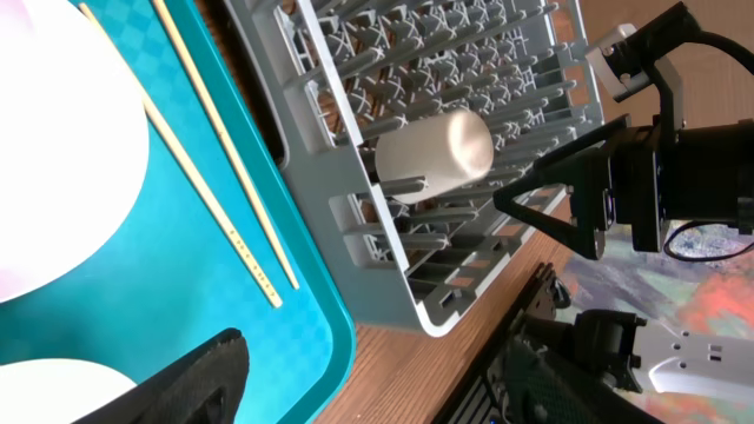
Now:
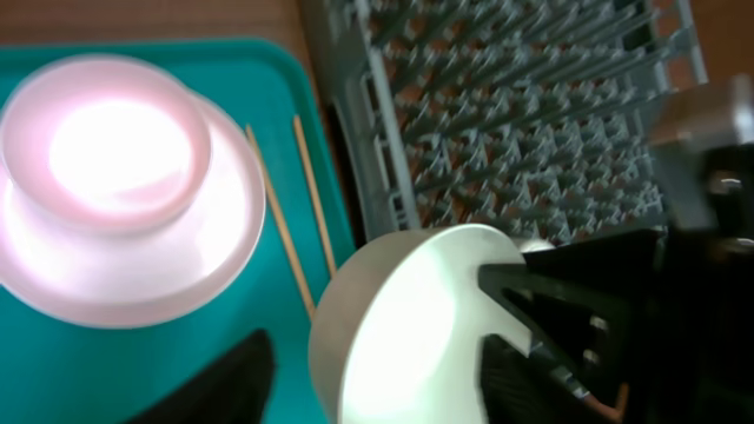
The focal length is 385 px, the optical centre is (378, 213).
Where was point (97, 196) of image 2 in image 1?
out of view
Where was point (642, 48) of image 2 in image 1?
out of view
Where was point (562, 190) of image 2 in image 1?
[460, 74]
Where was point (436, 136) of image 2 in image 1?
[334, 18]
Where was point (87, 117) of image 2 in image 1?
out of view
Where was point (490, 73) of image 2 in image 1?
out of view
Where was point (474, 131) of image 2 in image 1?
[372, 12]
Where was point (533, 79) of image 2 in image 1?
out of view
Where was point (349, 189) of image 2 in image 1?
[247, 87]
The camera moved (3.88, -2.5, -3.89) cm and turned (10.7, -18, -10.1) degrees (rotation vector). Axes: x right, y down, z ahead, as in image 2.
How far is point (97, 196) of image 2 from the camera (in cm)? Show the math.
In image 1: out of view, so can't triangulate
Depth by eye ≈ 28.6 cm
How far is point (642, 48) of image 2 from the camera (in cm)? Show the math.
In image 1: out of view, so can't triangulate
Depth by eye ≈ 54.8 cm
